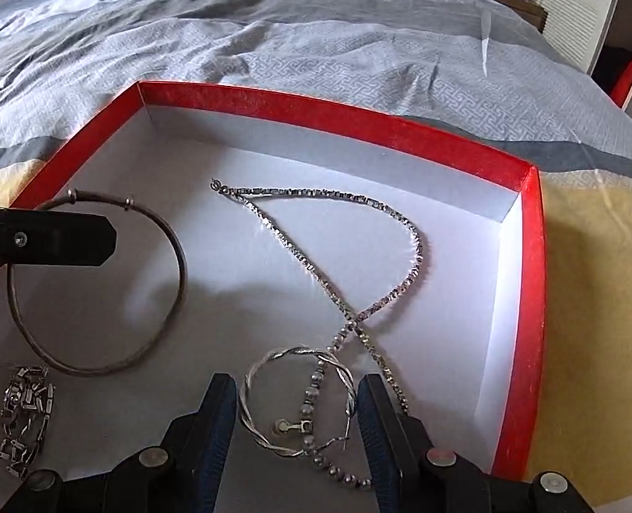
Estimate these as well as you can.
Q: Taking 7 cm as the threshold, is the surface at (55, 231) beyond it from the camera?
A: yes
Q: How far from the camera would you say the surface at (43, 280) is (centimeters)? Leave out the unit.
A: 14.7
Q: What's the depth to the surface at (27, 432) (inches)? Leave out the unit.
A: 4.0
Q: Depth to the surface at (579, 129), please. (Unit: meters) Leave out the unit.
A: 0.222
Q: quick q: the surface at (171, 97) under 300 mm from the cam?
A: yes
